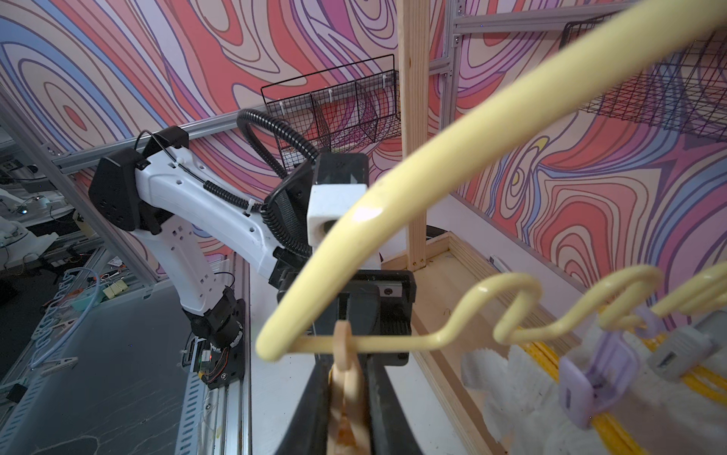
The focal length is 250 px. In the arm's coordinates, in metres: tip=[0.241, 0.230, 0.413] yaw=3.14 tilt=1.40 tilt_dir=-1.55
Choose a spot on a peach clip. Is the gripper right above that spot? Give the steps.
Peach clip: at (345, 342)
Going straight down, the gripper lands at: (352, 372)
Error right in the picture ≈ -0.001 m
Error up in the picture ≈ -0.002 m
Picture right, in the arm's axes = (cos(yaw), sin(yaw)) = (cos(3.14), sin(3.14)) = (-1.000, 0.002)
Picture up, in the arm's axes = (-sin(yaw), cos(yaw)) = (-0.002, -1.000)
Move = error right * picture right + error up * picture up = -0.001 * (-1.000, 0.002) + (-0.002) * (-0.002, -1.000) = (0.001, 0.002) m
Target = tip + move = (0.241, 0.230) + (0.001, 0.002) = (0.242, 0.232) m
Length of the move = sqrt(0.001^2 + 0.002^2) = 0.002 m
Lined up (within 0.02 m)? 0.002 < 0.02, so yes
